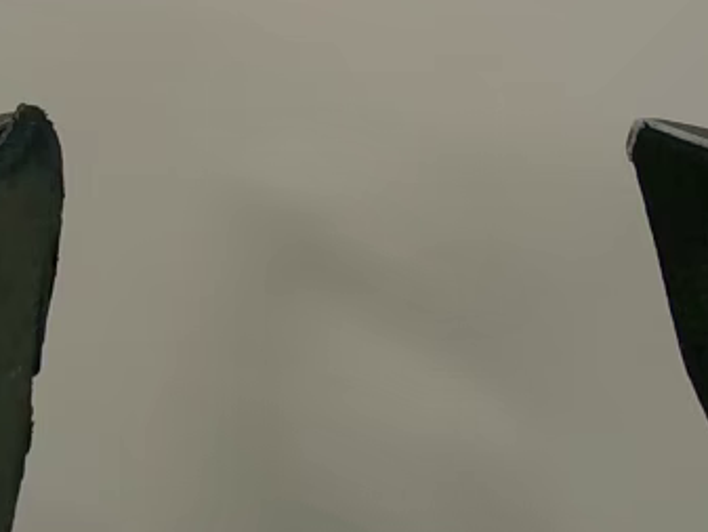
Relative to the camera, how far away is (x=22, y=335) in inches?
3.14

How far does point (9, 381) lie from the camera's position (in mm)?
75

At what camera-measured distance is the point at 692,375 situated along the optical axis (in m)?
0.090

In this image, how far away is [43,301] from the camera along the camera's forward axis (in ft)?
0.289

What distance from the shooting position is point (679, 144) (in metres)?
0.091

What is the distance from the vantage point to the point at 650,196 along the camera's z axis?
0.321 ft
